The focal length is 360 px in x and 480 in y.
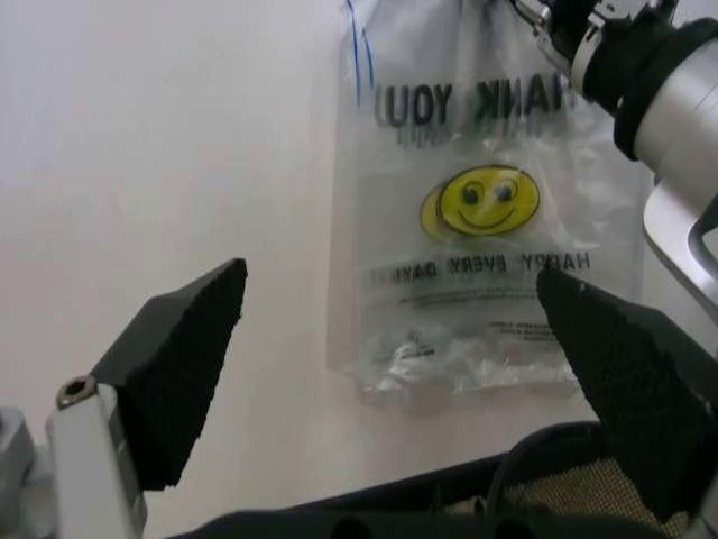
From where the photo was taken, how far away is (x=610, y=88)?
25.6 cm

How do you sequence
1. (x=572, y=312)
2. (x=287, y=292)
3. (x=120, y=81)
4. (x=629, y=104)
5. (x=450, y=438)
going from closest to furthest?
(x=572, y=312)
(x=629, y=104)
(x=120, y=81)
(x=287, y=292)
(x=450, y=438)

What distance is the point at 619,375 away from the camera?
0.288 feet

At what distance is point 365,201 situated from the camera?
366mm

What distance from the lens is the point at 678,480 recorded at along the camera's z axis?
7.5cm

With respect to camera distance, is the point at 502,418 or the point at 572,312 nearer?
the point at 572,312

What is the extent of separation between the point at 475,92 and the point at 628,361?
34.8 centimetres

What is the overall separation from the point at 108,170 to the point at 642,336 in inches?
16.85

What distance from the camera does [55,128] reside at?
34.1 cm

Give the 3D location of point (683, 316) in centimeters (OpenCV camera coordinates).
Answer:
(52.5, 5.3, 57.9)

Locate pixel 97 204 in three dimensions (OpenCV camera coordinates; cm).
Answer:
(-26.4, -5.1, 36.6)

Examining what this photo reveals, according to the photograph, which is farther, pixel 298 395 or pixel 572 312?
pixel 298 395

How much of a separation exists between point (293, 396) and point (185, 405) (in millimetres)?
396

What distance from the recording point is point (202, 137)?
37.2 centimetres

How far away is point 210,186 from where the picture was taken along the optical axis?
386 mm

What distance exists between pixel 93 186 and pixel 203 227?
106 millimetres

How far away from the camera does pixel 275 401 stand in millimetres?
466

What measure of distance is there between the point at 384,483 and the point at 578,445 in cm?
33.6

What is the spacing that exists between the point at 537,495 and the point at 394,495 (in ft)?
0.805

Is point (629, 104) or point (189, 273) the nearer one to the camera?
point (629, 104)

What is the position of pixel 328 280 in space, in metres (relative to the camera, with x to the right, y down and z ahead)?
(-0.034, 0.008, 0.440)

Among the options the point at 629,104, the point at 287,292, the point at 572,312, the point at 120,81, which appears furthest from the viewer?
the point at 287,292

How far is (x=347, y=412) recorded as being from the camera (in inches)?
19.29
